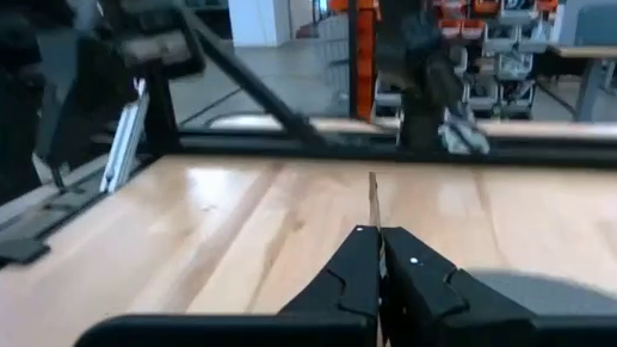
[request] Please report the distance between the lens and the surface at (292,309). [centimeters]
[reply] Approx. 6.2 cm
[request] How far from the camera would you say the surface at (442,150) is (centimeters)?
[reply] Approx. 46.9 cm
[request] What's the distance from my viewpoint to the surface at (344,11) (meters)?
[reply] Approx. 2.154 m
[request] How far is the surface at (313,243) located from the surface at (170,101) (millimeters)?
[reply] Approx. 319 mm
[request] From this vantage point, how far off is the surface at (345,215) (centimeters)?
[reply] Approx. 38.6 cm
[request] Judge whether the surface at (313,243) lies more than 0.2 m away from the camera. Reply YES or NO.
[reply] YES
